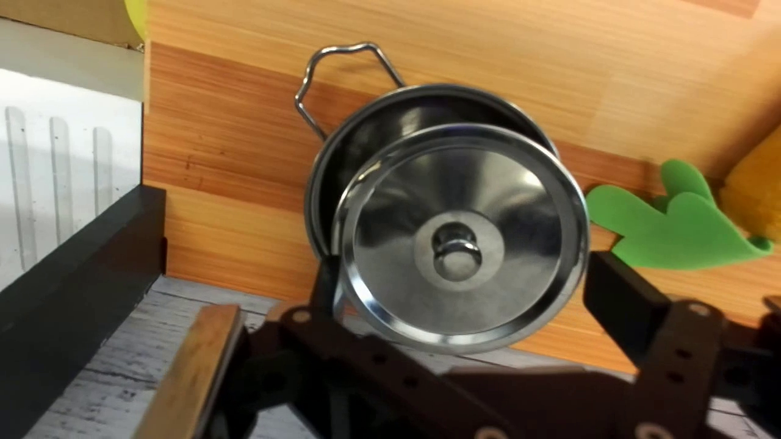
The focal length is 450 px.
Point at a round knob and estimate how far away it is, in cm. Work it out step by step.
Position in the image: (454, 241)
Edge pixels: (454, 222), (459, 281)
Size in the image = √((459 − 454)² + (281 − 222)²) = 59 px
Real size ≈ 2.1 cm
Depth = focal length × real size / size in the image = 450 × 2.1 / 59 = 16.0 cm
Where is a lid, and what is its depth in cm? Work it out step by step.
Position in the image: (462, 218)
Edge pixels: (334, 238), (588, 238)
Size in the image = 588 − 334 = 254 px
Real size ≈ 9.1 cm
Depth = focal length × real size / size in the image = 450 × 9.1 / 254 = 16.1 cm
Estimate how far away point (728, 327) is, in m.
0.118
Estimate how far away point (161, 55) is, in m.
0.178
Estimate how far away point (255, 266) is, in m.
0.217
